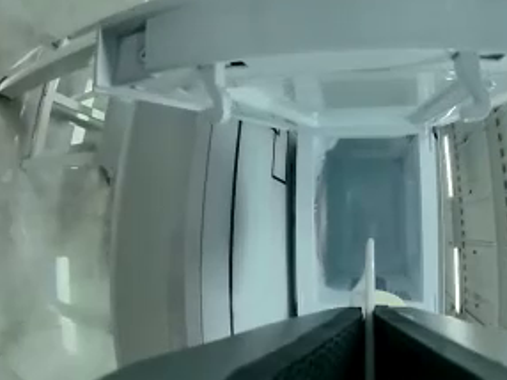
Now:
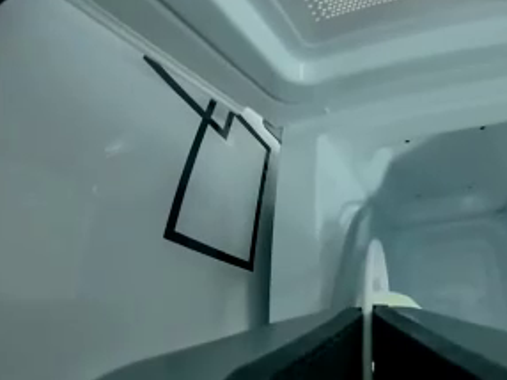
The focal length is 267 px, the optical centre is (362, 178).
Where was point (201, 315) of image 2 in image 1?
[277, 200]
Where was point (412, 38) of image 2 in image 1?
[353, 120]
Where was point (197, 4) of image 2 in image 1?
[293, 118]
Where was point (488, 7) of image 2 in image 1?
[379, 117]
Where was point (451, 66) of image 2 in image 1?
[366, 125]
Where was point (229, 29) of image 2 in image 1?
[299, 120]
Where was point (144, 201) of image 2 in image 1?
[267, 167]
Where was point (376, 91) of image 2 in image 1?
[339, 127]
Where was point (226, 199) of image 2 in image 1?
[280, 160]
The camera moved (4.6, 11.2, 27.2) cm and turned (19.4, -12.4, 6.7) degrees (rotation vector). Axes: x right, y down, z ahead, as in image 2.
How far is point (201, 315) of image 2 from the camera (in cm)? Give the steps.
Same point in image 1: (277, 200)
Lens distortion: too large to triangulate
Depth ≈ 11.1 cm
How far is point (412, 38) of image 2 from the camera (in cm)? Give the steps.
Same point in image 1: (353, 120)
Lens distortion: too large to triangulate
Depth ≈ 11.9 cm
